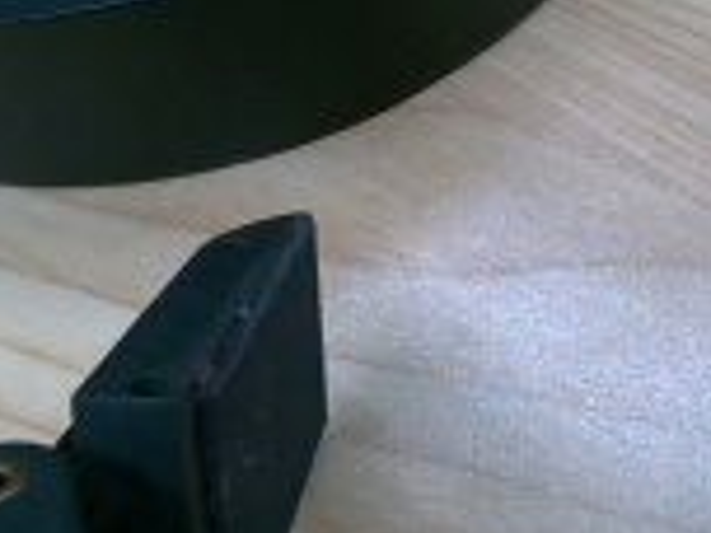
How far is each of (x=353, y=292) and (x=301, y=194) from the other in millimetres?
15

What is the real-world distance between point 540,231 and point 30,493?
0.067m

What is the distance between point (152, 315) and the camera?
80 millimetres

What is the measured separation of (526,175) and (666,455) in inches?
1.49

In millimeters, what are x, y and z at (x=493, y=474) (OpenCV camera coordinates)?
(14, 21, 104)

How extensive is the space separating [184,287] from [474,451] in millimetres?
38

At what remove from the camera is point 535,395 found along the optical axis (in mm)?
107

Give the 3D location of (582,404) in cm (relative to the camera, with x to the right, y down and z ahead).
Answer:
(2.4, 1.5, 10.5)

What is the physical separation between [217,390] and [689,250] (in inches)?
2.45

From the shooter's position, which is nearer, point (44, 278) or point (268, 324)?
point (268, 324)

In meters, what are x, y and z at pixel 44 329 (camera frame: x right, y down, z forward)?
(-0.035, 0.007, 0.123)

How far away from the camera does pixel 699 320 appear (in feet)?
0.350

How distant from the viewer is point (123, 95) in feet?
0.375

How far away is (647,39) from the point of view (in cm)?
12.6

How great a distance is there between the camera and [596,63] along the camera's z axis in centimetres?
12.6

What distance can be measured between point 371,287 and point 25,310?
0.133ft

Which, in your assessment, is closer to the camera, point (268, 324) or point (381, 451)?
point (268, 324)

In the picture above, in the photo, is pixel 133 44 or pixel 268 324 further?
pixel 133 44

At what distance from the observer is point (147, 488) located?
0.070 metres

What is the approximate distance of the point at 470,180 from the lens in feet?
0.398

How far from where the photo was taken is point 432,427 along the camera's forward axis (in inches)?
4.23
